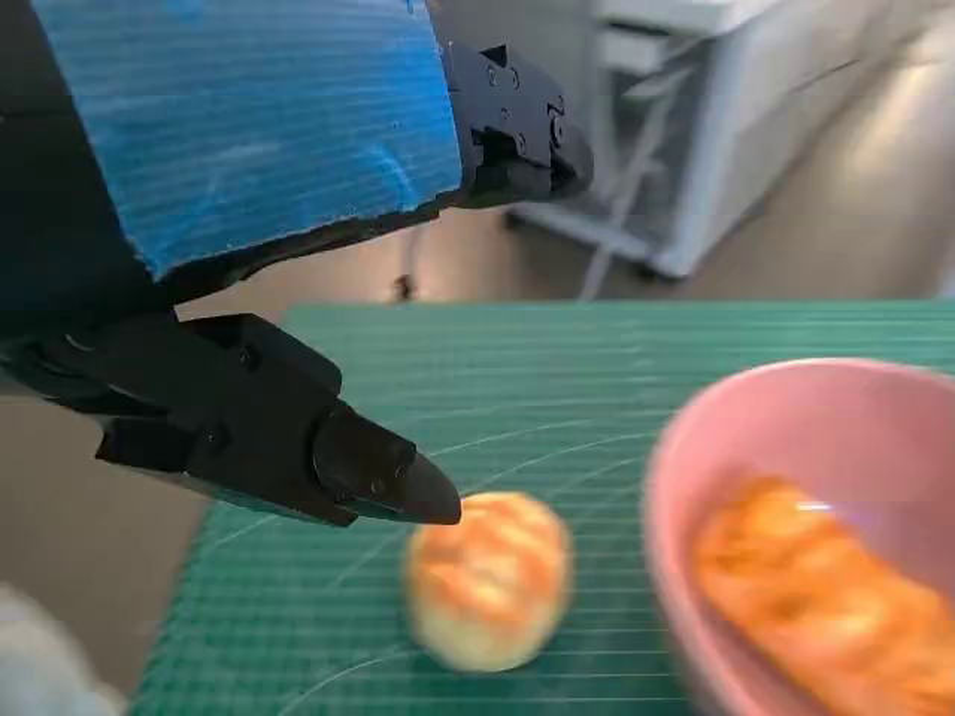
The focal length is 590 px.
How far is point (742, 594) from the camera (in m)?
0.233
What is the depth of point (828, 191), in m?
1.562
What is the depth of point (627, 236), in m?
1.333
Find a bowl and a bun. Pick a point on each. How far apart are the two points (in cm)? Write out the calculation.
Bowl: at (776, 449), depth ≈ 27.4 cm
Bun: at (488, 579), depth ≈ 23.6 cm
Gap in the image plane ≈ 14.4 cm
Depth gap = 27.4 - 23.6 = 3.8 cm
Straight-line distance = √(gap in the image plane² + depth gap²) = √(14.4² + 3.8²) = 14.9 cm
